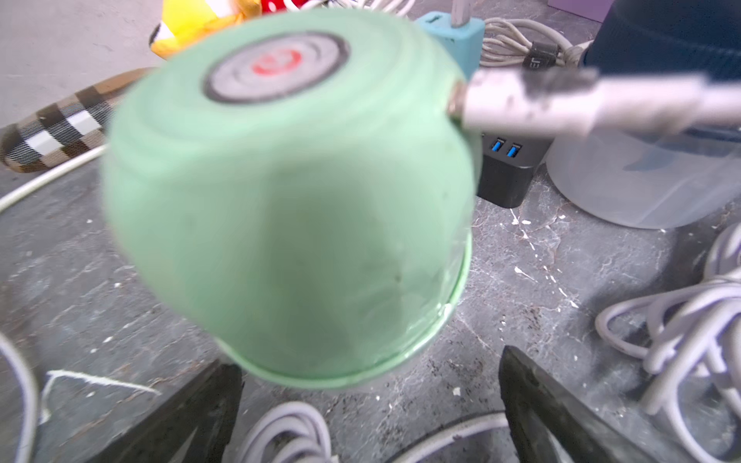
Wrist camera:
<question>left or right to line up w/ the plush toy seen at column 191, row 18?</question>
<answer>The lateral correction needed for the plush toy seen at column 191, row 18 is to the left.</answer>
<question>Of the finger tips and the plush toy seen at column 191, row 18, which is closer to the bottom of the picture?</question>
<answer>The finger tips are closer to the bottom edge than the plush toy seen at column 191, row 18.</answer>
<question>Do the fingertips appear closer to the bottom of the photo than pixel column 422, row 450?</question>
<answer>No.</answer>
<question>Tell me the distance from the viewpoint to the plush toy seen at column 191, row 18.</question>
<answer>Looking through the camera, the plush toy seen at column 191, row 18 is about 27.1cm away.</answer>
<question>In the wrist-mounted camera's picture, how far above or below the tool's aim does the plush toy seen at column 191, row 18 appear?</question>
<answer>In the tool frame, the up-or-down offset from the tool line to the plush toy seen at column 191, row 18 is 14.3cm up.</answer>
